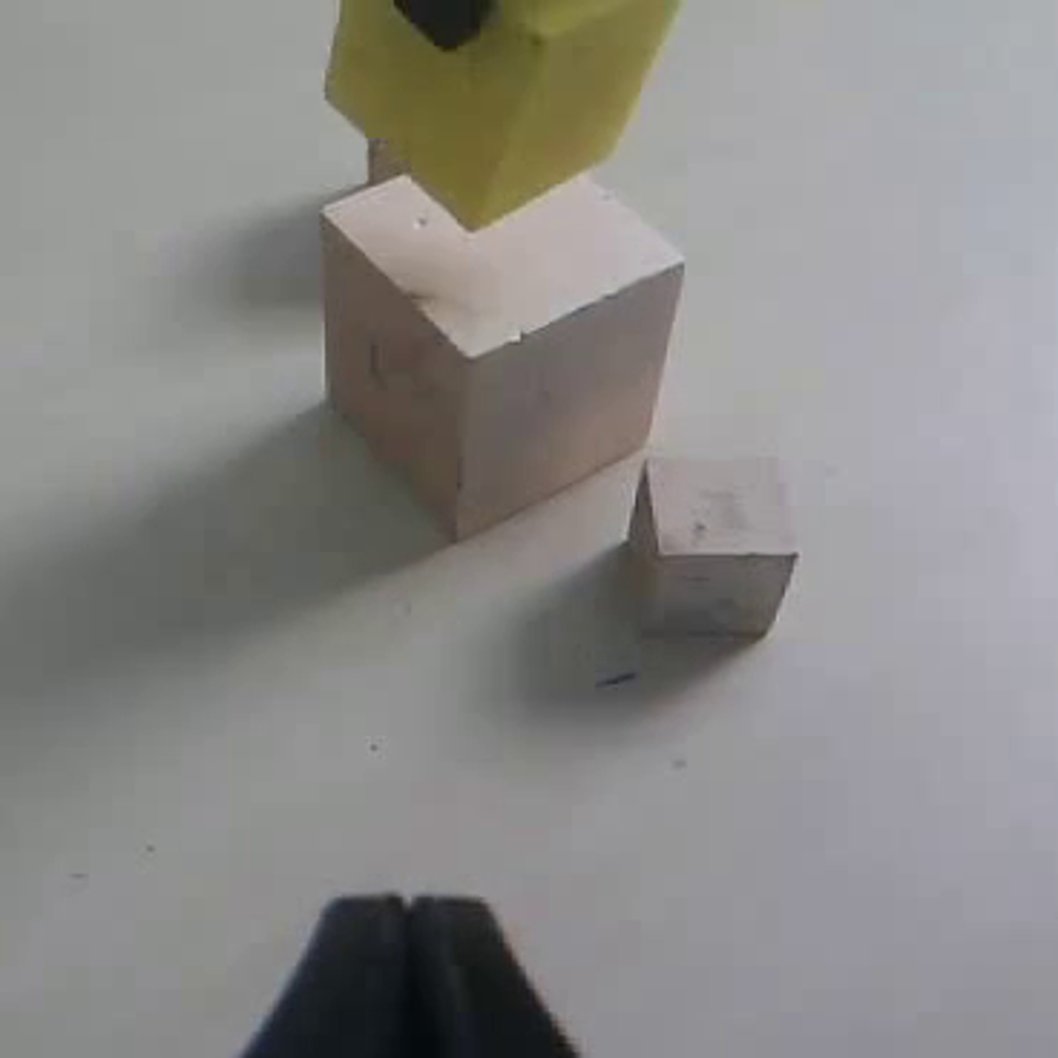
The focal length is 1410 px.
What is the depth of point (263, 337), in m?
0.51
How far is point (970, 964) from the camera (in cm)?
37.2
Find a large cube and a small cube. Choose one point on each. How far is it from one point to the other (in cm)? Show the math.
Large cube: at (501, 346), depth ~ 39.6 cm
Small cube: at (717, 544), depth ~ 40.6 cm
Difference in the image plane ~ 8.3 cm
Depth difference = 40.6 - 39.6 = 1.0 cm
Straight-line distance = sqrt(difference in the image plane**2 + depth difference**2) = sqrt(8.3**2 + 1.0**2) = 8.4 cm
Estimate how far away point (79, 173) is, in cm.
56.9
